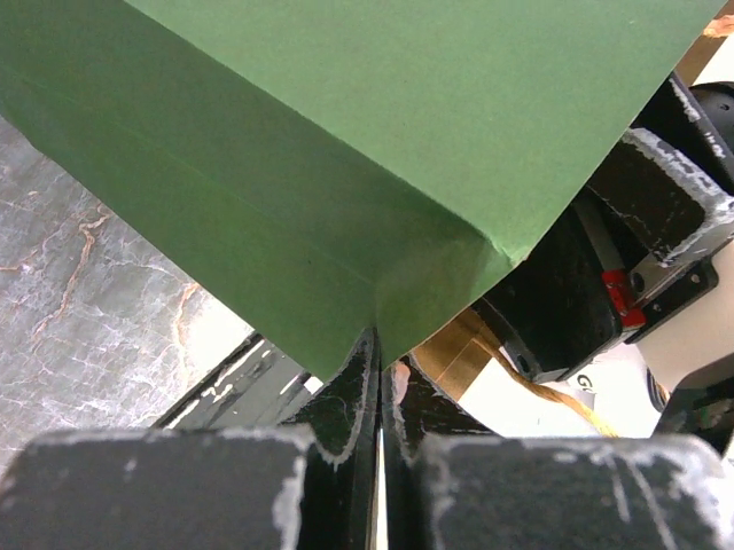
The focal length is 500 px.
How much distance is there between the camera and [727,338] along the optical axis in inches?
5.01

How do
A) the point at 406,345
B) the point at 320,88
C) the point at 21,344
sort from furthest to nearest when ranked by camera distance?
1. the point at 21,344
2. the point at 406,345
3. the point at 320,88

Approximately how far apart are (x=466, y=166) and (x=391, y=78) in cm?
2.5

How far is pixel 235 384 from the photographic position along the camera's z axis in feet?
1.081

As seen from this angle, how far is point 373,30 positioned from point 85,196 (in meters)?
0.232

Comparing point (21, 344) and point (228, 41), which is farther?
point (21, 344)

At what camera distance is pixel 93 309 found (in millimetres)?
278

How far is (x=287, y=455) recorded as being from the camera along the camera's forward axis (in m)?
0.033

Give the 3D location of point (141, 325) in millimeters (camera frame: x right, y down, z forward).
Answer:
(-131, 30, 294)

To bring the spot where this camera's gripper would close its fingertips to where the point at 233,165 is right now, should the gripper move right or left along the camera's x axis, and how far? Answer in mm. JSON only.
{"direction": "left", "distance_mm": 38}

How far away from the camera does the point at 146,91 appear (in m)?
0.132

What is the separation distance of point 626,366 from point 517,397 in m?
0.121

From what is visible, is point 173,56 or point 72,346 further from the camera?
point 72,346

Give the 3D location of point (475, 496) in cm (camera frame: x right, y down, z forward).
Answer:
(0.7, 1.4, 3.1)

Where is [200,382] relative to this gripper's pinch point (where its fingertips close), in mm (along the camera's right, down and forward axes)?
(-109, 49, 166)

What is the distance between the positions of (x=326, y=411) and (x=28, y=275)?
243mm

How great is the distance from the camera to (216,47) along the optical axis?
0.107m

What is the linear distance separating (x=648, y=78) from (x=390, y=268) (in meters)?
0.070

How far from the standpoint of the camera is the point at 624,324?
151 millimetres

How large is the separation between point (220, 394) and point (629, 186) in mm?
277

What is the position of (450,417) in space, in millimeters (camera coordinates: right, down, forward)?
(14, 24, 82)

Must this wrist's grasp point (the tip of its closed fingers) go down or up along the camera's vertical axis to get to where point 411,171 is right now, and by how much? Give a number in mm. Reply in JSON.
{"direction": "up", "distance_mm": 39}

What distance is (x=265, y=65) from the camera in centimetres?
10.5

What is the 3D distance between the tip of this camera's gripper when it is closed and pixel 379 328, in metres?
0.017

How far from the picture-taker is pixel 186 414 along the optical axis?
309mm

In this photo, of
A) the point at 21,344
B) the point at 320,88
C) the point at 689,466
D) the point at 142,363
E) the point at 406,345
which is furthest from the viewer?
the point at 142,363

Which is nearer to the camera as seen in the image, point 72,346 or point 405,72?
point 405,72
